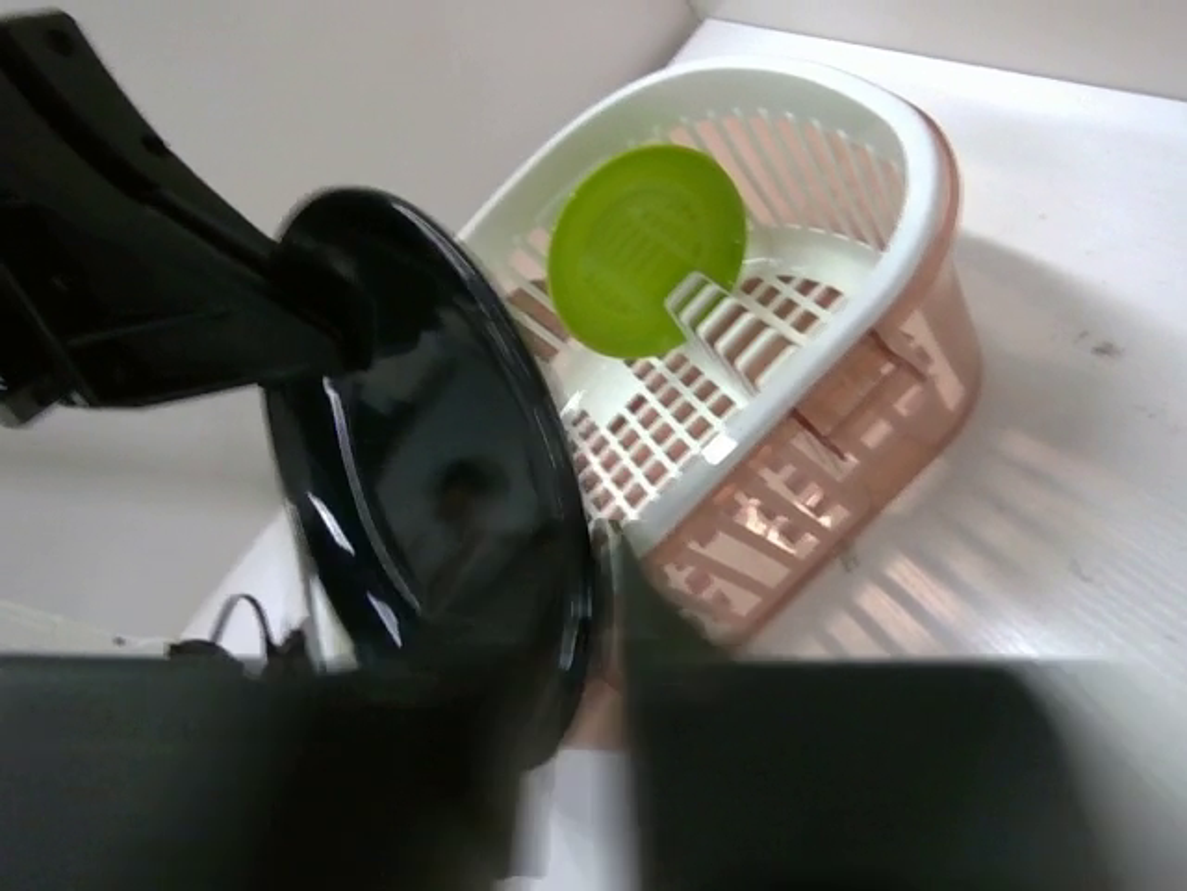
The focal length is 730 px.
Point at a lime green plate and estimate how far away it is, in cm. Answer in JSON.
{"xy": [657, 214], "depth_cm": 49.2}
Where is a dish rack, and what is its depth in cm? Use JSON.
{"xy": [744, 450], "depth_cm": 29.0}
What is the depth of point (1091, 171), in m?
0.422
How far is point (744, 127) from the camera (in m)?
0.441
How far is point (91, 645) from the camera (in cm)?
63.1
